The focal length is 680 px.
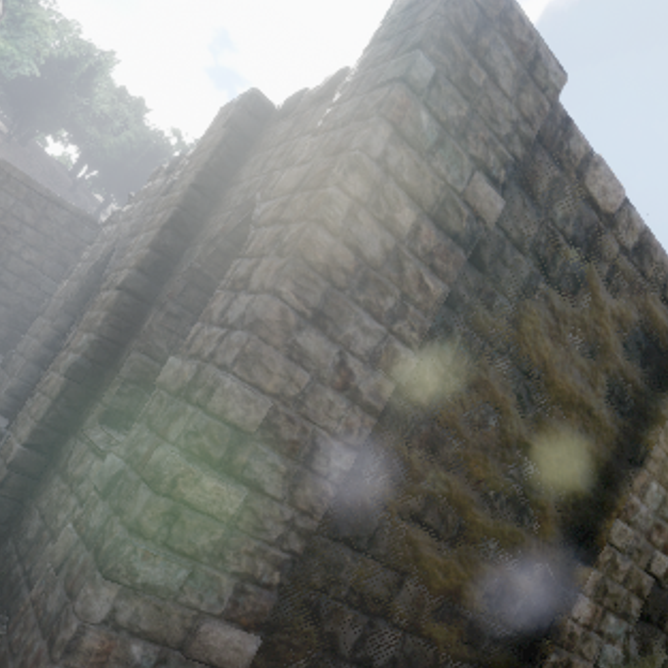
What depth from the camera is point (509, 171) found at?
632cm

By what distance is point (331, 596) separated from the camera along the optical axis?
19.5ft

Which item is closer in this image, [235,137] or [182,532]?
[182,532]

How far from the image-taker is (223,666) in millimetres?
5232

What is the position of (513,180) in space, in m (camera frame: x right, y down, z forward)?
(1.75, -1.43, 6.70)

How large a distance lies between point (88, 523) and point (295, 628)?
1.87m

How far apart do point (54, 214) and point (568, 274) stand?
16520 millimetres

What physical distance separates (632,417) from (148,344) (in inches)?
234

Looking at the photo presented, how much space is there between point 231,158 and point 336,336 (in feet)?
18.1

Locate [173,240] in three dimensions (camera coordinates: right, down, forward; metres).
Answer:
(-2.00, -1.13, 10.12)

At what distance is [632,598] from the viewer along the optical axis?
7478 mm

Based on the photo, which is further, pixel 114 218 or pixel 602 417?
pixel 114 218

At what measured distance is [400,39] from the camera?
21.1 feet

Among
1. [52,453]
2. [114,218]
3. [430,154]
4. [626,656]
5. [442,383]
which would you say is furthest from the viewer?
[114,218]

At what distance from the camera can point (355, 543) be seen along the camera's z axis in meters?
6.07

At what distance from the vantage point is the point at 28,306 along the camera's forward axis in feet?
66.1

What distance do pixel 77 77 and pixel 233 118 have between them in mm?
66867

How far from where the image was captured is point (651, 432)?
7.55 m

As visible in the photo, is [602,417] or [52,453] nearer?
[602,417]

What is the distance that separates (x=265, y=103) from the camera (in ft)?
34.9

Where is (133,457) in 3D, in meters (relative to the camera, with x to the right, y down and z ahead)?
(-1.54, 1.03, 5.77)

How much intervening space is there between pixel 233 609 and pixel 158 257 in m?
5.82

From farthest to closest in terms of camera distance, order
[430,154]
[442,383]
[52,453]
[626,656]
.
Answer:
[52,453]
[626,656]
[442,383]
[430,154]
